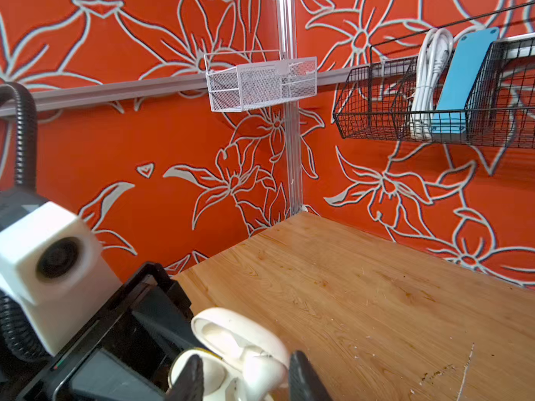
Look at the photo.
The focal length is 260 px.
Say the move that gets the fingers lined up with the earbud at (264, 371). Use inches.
0.3 inches right and 0.5 inches down
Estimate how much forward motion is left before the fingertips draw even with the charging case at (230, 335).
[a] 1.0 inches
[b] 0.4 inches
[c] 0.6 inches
a
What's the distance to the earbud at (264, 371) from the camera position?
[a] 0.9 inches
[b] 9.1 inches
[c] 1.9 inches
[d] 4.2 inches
d
